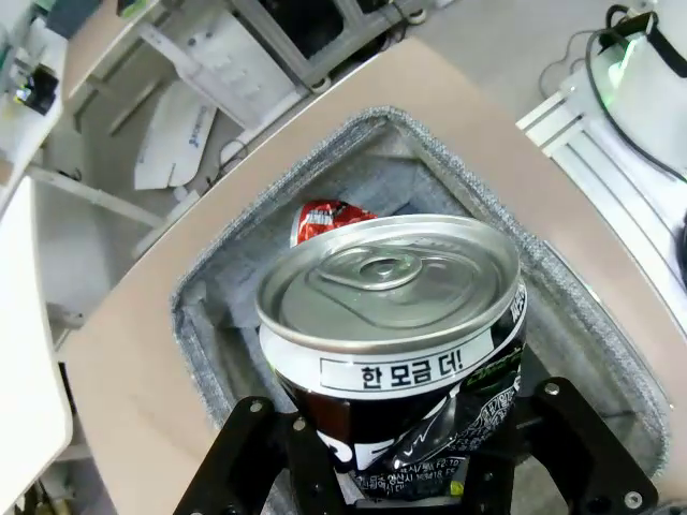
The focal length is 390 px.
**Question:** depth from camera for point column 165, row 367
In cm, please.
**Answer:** 36.1 cm

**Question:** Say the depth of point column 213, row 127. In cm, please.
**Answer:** 162.4 cm

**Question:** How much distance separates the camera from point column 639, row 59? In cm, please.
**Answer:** 28.2 cm

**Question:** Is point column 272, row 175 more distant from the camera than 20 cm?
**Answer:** Yes

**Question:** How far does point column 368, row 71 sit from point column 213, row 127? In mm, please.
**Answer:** 1482 mm

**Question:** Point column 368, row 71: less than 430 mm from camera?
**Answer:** Yes

